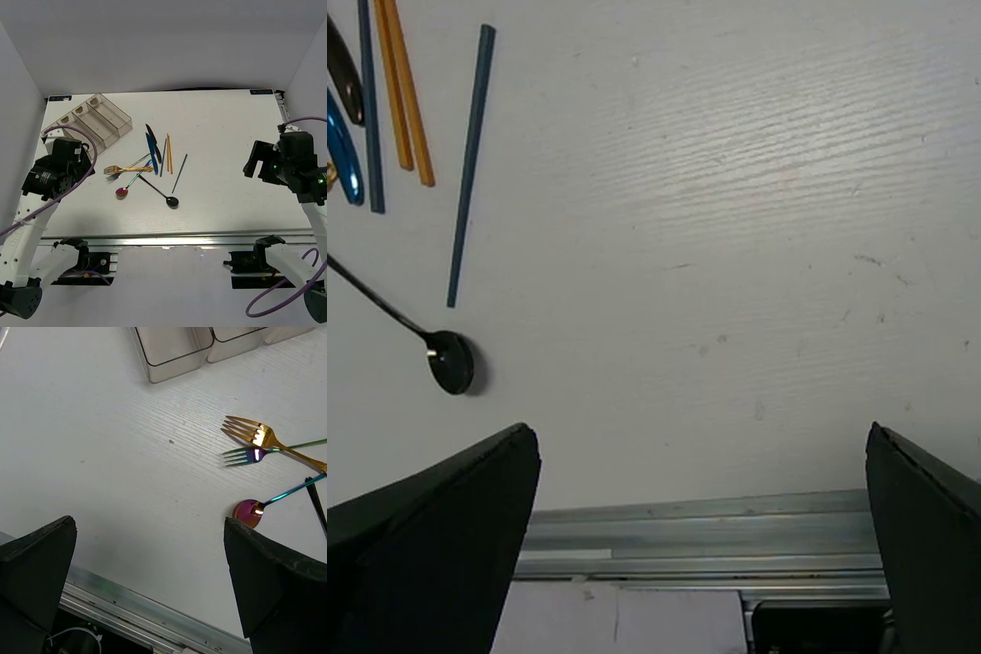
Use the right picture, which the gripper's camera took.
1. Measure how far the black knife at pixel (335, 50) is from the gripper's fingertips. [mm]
The separation between the fingertips and the black knife at pixel (335, 50) measures 445 mm.
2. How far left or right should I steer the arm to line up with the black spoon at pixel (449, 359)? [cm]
The off-center distance of the black spoon at pixel (449, 359) from the gripper centerline is 18.6 cm left.
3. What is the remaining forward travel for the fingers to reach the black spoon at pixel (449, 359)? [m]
Moving straight along its axis, the tool tip reaches the level of the black spoon at pixel (449, 359) after 0.188 m.
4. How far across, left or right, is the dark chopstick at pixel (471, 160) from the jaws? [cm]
The sideways correction needed to align the end effector with the dark chopstick at pixel (471, 160) is 16.8 cm left.
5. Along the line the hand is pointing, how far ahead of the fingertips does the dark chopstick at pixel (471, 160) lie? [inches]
Along the gripper's pointing direction, the dark chopstick at pixel (471, 160) lies ahead of the fingertips by 11.3 in.
